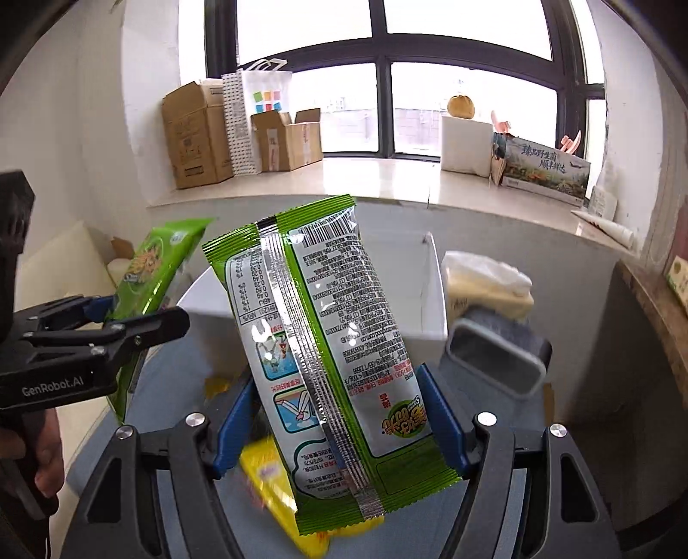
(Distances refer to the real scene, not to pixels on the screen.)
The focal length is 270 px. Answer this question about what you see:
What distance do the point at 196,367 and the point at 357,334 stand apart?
0.331m

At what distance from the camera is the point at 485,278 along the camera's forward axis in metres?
0.301

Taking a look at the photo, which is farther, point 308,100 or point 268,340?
point 308,100

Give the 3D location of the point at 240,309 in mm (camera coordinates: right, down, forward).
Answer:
(-41, 5, 105)

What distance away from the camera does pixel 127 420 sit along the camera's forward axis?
25.3cm

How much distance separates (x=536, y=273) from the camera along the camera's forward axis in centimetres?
43.2

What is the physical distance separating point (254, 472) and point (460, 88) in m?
1.148

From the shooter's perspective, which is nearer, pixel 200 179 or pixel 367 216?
pixel 367 216

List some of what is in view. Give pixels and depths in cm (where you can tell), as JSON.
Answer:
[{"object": "pale plastic bag", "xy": [486, 279], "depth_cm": 30.0}, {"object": "window sill", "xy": [344, 176]}, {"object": "grey rectangular container", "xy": [494, 357], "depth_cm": 27.0}, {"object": "white open box", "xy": [424, 296]}, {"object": "yellow snack packet", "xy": [274, 485], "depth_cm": 18.4}]

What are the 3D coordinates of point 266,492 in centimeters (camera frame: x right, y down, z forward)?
(-6.4, 17.0, 17.9)

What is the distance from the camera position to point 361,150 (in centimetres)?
94.2

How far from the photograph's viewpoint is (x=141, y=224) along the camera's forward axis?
0.776 m

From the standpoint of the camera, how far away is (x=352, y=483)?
8.5cm

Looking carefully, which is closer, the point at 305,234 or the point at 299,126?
the point at 305,234

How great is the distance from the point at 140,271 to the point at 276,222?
10.5 cm

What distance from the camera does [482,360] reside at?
28.7 cm

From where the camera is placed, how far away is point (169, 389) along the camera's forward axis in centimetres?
30.3

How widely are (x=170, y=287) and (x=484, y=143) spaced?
2.741 ft
